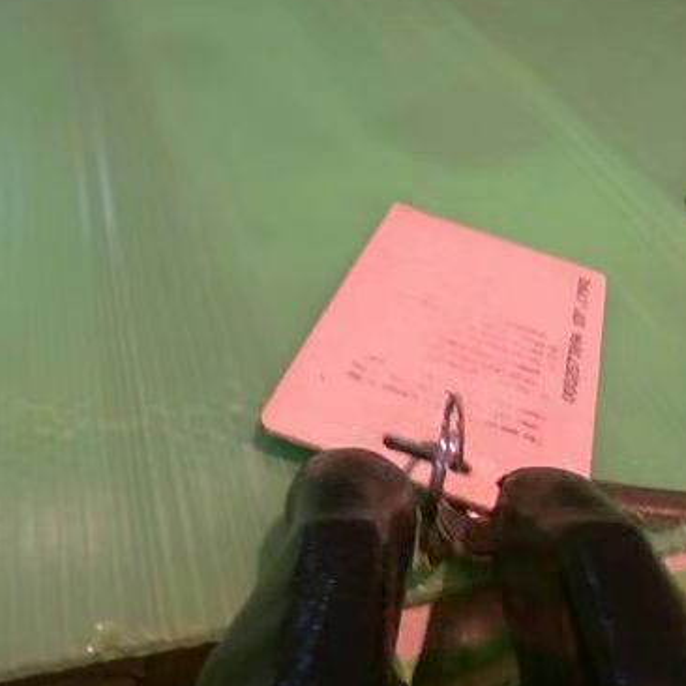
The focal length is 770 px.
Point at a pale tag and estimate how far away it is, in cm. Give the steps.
Location: (447, 308)
Endpoints: (322, 313), (594, 410)
Size in the image = √((594 − 322)² + (410 − 313)²) = 289 px
Physical size ≈ 5.4 cm
Distance = focal length × physical size ÷ size in the image = 770 × 5.4 ÷ 289 = 14.4 cm
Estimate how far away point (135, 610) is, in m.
0.103
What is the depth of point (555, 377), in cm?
14.7
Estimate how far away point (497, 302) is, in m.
0.161
